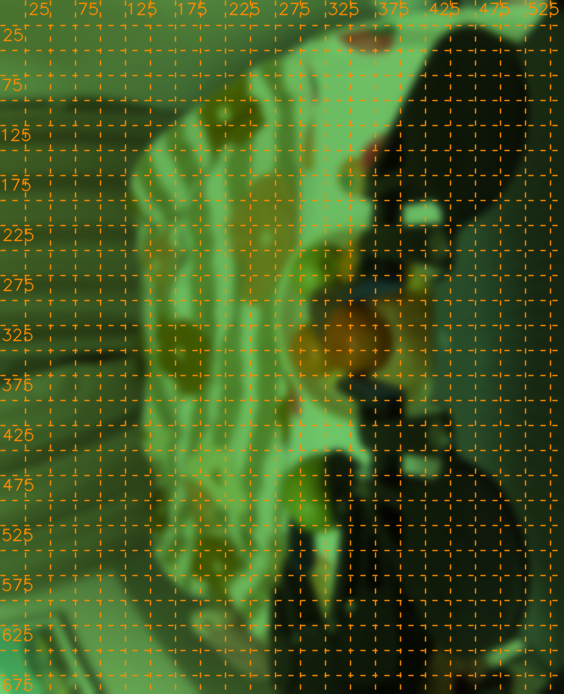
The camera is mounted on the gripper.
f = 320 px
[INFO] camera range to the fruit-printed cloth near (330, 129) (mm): 310
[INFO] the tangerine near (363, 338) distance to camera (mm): 131
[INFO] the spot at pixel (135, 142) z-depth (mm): 1084
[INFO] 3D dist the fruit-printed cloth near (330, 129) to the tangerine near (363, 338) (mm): 305
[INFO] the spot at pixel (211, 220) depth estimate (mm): 745
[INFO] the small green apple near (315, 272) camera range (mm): 299
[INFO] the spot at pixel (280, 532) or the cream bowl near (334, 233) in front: cream bowl near (334, 233)
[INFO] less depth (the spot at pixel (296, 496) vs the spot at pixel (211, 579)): spot at pixel (296, 496)
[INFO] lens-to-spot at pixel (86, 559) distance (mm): 1182
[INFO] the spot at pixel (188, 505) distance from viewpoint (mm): 1152
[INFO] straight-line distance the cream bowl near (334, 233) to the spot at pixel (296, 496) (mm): 238
